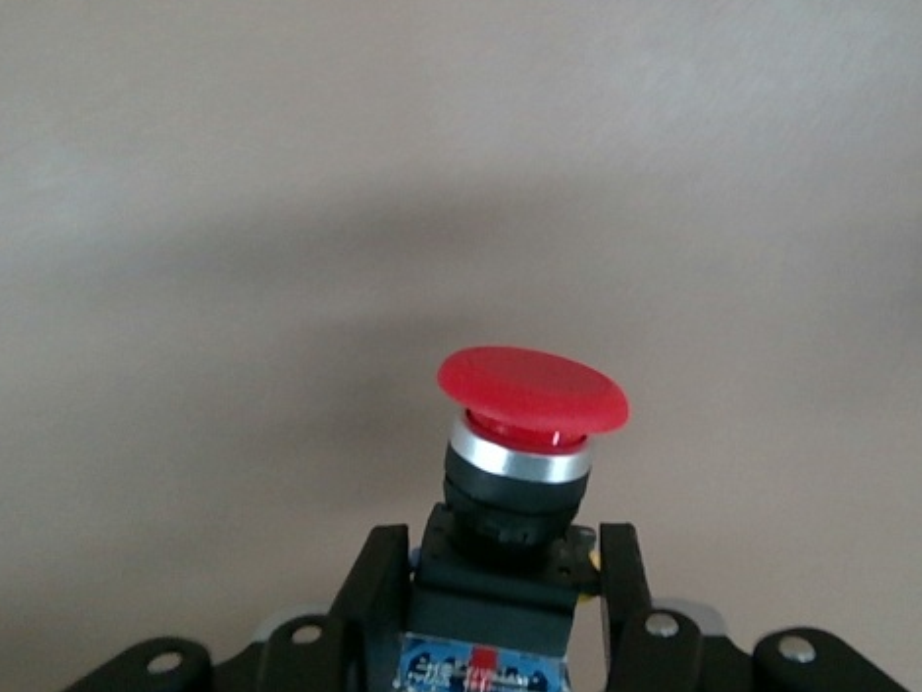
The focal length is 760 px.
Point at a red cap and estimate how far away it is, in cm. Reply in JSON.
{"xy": [532, 400], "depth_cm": 14.6}
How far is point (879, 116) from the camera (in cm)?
29.9
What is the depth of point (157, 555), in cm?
34.4
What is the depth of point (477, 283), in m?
0.316
